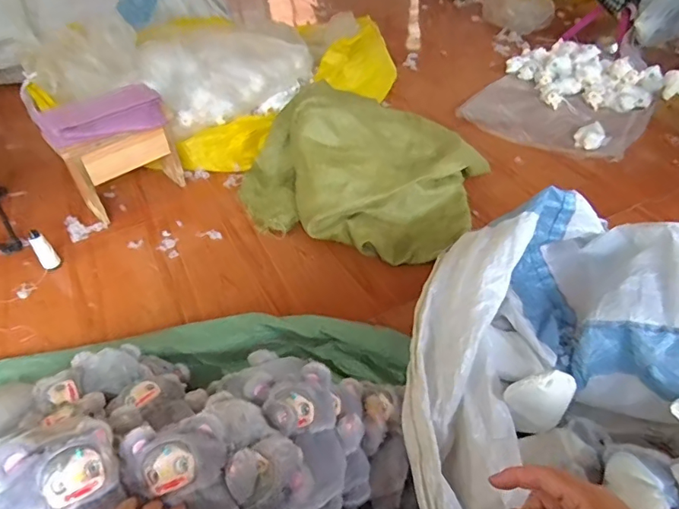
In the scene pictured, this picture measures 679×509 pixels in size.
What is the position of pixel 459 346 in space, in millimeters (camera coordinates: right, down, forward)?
(189, 144, 757)

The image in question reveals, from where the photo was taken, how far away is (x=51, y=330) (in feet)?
3.492

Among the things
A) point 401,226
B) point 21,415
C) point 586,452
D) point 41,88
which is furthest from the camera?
point 41,88

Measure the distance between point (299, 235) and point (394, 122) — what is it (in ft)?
1.428

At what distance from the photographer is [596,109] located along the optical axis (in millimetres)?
1605

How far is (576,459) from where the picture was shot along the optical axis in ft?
2.361

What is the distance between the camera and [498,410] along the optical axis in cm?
72.8

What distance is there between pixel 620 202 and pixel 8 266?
5.658 ft

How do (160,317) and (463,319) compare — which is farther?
(160,317)

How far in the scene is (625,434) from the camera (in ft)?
2.702

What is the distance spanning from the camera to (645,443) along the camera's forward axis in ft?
2.660

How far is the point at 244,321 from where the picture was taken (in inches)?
37.09

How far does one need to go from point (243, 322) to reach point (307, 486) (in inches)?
15.61

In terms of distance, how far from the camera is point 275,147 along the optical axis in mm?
1433

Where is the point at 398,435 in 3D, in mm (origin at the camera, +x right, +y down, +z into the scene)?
(87, 266, 706)

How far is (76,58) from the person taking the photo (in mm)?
1568

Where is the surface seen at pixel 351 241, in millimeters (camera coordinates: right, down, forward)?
(30, -30, 1165)

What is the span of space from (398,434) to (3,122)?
1943mm

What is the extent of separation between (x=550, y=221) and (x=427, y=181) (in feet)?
1.417

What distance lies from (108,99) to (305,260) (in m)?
0.669

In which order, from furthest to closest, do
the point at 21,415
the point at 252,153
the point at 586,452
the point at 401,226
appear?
the point at 252,153 > the point at 401,226 > the point at 21,415 > the point at 586,452

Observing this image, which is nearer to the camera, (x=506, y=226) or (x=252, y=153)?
(x=506, y=226)

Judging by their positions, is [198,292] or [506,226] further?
[198,292]
